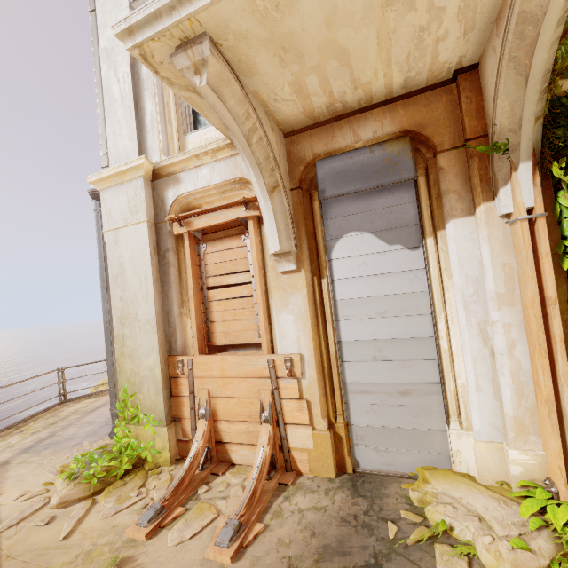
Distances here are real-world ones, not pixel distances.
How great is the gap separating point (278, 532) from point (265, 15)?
4.68 metres

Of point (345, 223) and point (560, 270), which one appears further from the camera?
point (345, 223)

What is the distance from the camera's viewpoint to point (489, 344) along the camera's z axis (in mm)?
3059

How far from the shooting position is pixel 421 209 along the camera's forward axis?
3.43 metres

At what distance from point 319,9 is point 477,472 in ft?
15.2

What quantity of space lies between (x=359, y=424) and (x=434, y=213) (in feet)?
9.26

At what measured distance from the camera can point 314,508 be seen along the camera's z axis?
3154 millimetres

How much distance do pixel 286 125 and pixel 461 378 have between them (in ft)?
12.3

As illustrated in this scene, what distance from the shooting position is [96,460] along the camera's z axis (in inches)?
173

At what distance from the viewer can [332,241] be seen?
3867 mm

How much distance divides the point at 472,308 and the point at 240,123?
3169 millimetres

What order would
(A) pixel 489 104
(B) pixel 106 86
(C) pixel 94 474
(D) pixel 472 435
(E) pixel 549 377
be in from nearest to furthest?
(E) pixel 549 377, (A) pixel 489 104, (D) pixel 472 435, (C) pixel 94 474, (B) pixel 106 86

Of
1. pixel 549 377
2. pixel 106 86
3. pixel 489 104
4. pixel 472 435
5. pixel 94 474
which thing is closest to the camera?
pixel 549 377

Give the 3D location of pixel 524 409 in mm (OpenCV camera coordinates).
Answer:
(2421, 1262, 2854)

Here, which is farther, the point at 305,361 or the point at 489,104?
the point at 305,361

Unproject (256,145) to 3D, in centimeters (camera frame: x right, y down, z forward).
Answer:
(-31, -153, 315)

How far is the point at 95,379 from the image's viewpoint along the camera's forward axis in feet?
171

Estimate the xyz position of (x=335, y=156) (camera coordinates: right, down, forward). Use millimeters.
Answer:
(676, -1686, 3760)

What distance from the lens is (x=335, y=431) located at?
3.76 meters

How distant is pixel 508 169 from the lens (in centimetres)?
275

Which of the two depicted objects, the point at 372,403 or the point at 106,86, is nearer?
the point at 372,403

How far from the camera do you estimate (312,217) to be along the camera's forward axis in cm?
400

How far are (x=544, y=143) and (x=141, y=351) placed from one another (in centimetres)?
561
